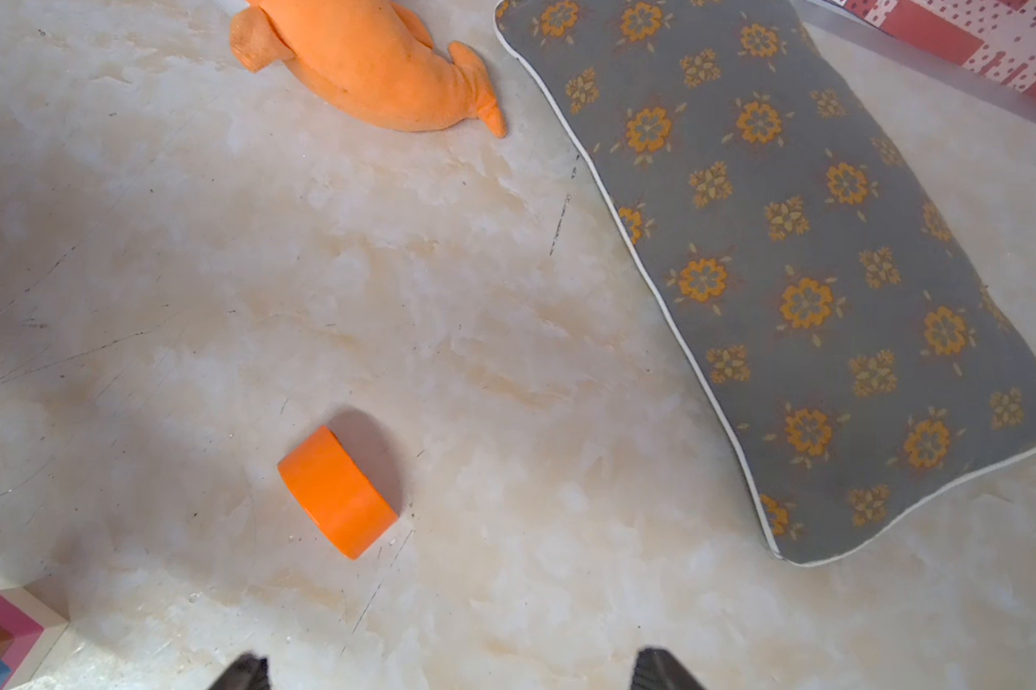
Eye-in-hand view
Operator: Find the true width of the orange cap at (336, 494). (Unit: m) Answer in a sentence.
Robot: The real-world width of the orange cap at (336, 494) is close to 0.031 m.
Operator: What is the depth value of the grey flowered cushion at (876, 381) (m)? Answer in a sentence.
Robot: In camera coordinates, the grey flowered cushion at (876, 381) has a depth of 0.272 m.
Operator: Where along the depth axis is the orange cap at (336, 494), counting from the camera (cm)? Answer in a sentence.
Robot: From the lens, the orange cap at (336, 494) is about 26.4 cm away.
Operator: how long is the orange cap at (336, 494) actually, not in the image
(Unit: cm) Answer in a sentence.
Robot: The longest measurement of the orange cap at (336, 494) is around 6.0 cm.
